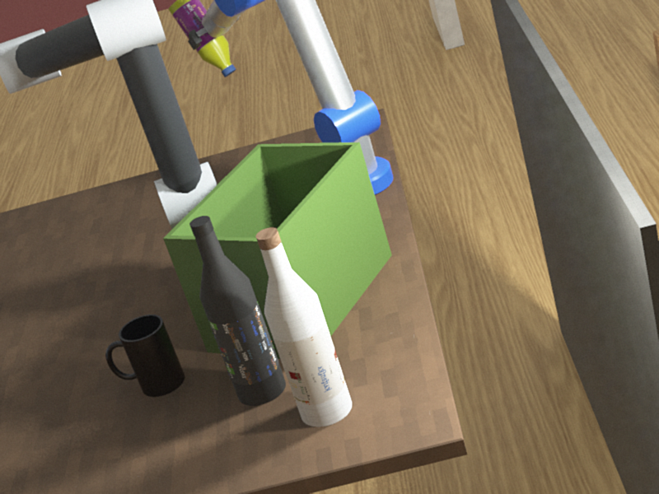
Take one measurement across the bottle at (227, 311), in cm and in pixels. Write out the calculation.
Physical span ≈ 7.3 cm
Opposite edges: (208, 318), (256, 301)
Span in pixels = √((256 − 208)² + (318 − 301)²) = 51 px
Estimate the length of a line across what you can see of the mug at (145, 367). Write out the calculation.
Physical span ≈ 12.4 cm
Opposite edges: (127, 323), (157, 396)
Span in pixels = √((157 − 127)² + (396 − 323)²) = 79 px
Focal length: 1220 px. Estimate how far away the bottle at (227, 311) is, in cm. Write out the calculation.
Distance from the camera = focal length × physical span ÷ span in pixels = 1220 × 7.3 ÷ 51 = 174.6 cm
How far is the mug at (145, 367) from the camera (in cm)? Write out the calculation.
Distance from the camera = focal length × physical span ÷ span in pixels = 1220 × 12.4 ÷ 79 = 191.5 cm
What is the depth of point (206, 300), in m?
1.736
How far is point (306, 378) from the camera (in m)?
1.687
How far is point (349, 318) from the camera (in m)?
1.953
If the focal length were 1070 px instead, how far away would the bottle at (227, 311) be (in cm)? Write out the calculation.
Distance from the camera = focal length × physical span ÷ span in pixels = 1070 × 7.3 ÷ 51 = 153.2 cm
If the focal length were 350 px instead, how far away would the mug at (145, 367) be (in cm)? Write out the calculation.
Distance from the camera = focal length × physical span ÷ span in pixels = 350 × 12.4 ÷ 79 = 54.9 cm
